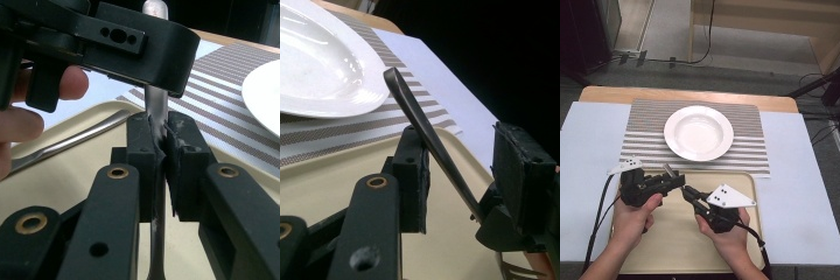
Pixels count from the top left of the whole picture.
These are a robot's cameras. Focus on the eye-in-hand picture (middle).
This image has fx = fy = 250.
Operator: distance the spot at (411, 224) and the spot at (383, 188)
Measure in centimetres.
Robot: 2.0 cm
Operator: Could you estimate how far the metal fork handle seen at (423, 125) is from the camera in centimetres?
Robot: 8.9 cm
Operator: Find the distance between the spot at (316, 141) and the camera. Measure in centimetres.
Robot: 22.3 cm
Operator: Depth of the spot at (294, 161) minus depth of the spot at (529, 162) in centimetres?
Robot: 12.8 cm
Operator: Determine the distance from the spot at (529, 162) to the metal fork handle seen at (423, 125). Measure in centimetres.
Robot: 3.7 cm
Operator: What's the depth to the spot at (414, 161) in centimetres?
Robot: 7.9 cm
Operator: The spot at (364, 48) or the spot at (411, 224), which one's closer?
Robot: The spot at (411, 224)
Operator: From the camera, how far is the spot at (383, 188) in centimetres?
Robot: 7.1 cm
